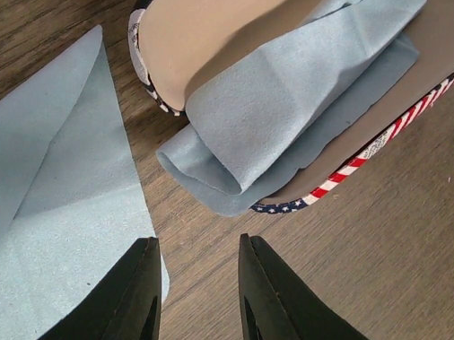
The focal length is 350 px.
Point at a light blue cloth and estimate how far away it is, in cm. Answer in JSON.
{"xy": [263, 117], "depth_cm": 13.7}
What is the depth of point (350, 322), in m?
0.197
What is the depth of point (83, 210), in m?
0.145
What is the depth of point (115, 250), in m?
0.150
